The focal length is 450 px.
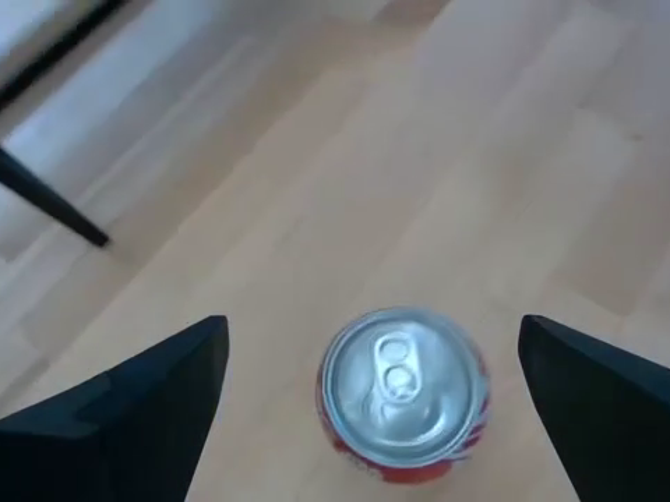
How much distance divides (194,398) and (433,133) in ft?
0.984

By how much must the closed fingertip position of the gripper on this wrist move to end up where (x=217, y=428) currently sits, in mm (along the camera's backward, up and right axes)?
(-167, -90, -81)

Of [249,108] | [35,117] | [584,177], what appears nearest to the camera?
[584,177]

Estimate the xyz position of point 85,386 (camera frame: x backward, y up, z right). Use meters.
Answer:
(-0.068, -0.021, -0.038)

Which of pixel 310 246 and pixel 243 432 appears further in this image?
pixel 310 246

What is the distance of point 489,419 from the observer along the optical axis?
260 millimetres

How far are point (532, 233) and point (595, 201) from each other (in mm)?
49

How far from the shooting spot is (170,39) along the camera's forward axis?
0.423 meters

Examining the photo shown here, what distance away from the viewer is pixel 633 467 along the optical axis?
0.071 m

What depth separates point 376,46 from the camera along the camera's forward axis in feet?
1.267

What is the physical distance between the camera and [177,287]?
31.9 cm

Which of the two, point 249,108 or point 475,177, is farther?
point 249,108

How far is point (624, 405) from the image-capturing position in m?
0.072

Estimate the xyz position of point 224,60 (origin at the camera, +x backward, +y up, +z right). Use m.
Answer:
(-0.403, 0.170, -0.100)

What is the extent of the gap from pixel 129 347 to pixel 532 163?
1.016 ft

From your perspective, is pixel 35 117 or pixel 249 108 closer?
pixel 249 108

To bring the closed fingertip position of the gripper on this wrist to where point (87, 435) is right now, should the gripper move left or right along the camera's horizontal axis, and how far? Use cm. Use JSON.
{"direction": "left", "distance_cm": 3.9}

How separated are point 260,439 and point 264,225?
0.146m

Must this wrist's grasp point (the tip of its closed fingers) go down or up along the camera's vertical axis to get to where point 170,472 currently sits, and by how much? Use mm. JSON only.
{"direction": "down", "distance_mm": 18}

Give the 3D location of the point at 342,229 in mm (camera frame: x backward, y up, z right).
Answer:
(-321, 15, 5)

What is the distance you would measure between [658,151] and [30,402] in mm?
464

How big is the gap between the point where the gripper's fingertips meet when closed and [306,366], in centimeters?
18.6

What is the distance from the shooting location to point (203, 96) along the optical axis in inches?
15.31

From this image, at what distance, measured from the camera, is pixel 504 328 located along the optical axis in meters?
0.279

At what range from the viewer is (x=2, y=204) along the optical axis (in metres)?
0.372

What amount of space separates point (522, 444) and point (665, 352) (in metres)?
0.100

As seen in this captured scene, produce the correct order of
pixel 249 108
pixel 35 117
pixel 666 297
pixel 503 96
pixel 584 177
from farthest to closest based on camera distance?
pixel 35 117 → pixel 249 108 → pixel 503 96 → pixel 584 177 → pixel 666 297
